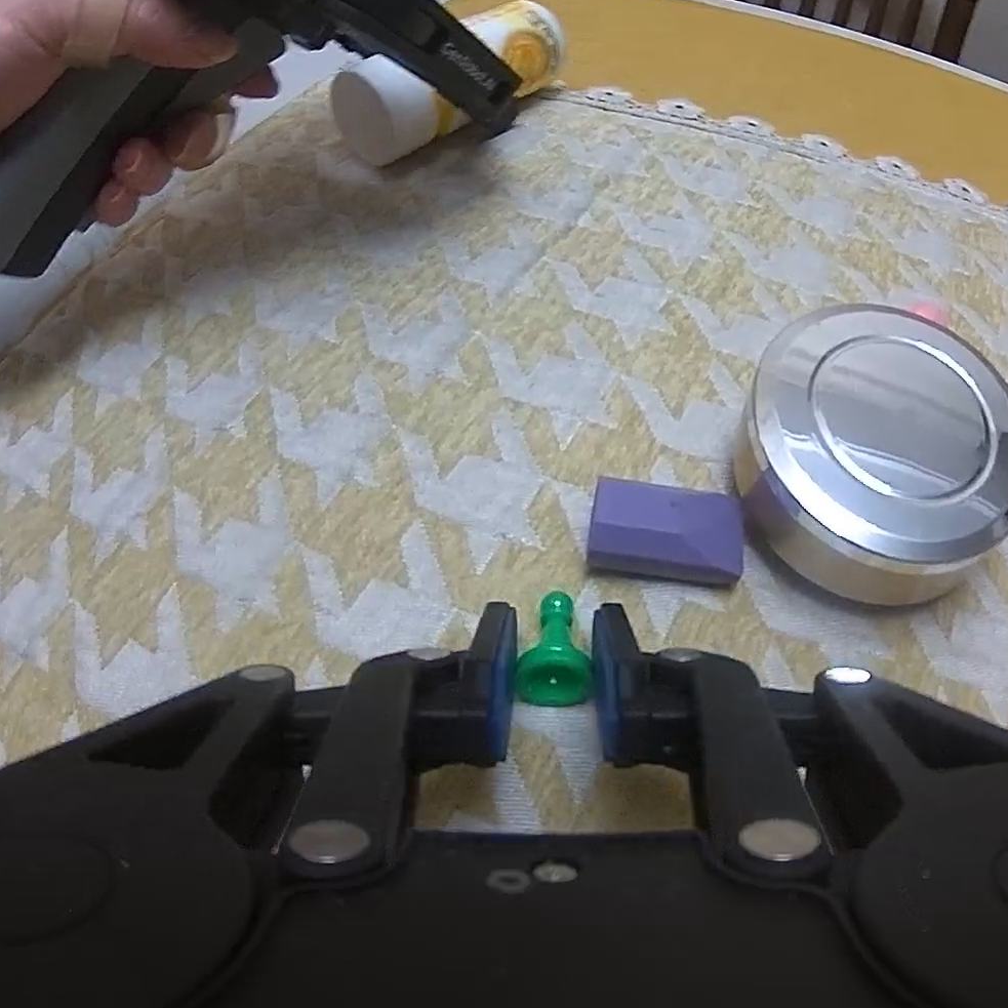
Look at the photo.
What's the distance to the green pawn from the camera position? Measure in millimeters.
approximately 149 millimeters

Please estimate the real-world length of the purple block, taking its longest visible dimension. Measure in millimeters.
approximately 37 millimeters

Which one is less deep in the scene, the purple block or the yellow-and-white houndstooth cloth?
the purple block

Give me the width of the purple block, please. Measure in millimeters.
approximately 22 millimeters

